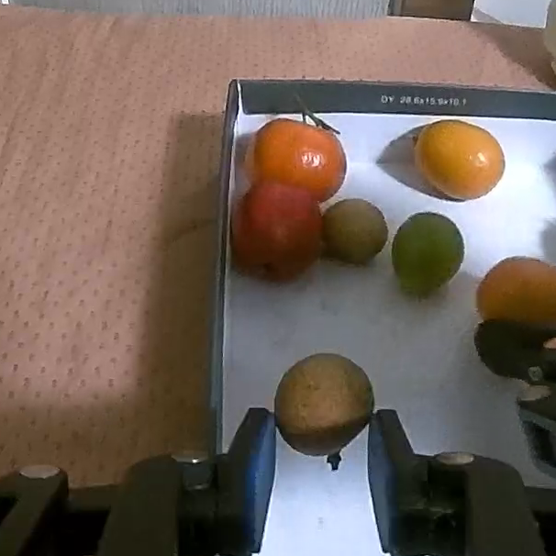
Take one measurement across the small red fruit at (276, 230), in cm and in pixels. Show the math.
Physical size ≈ 3.3 cm
Edges: (276, 183), (276, 281)
Size in pixels = 281 − 183 = 98 px
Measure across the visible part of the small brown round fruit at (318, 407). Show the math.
Physical size ≈ 2.3 cm
Edges: (292, 447), (351, 361)
Size in pixels = √((351 − 292)² + (447 − 361)²) = 104 px
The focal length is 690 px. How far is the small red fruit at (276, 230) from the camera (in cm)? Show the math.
Distance = focal length × physical size / size in pixels = 690 × 3.3 / 98 = 23.2 cm
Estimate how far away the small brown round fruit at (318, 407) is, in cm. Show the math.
Distance = focal length × physical size / size in pixels = 690 × 2.3 / 104 = 15.3 cm
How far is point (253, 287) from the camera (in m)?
0.240
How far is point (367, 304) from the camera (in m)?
0.241
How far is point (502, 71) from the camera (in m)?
0.363
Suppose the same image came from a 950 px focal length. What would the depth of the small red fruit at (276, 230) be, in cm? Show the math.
Distance = focal length × physical size / size in pixels = 950 × 3.3 / 98 = 32.0 cm
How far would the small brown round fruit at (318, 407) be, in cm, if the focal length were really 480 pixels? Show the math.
Distance = focal length × physical size / size in pixels = 480 × 2.3 / 104 = 10.6 cm
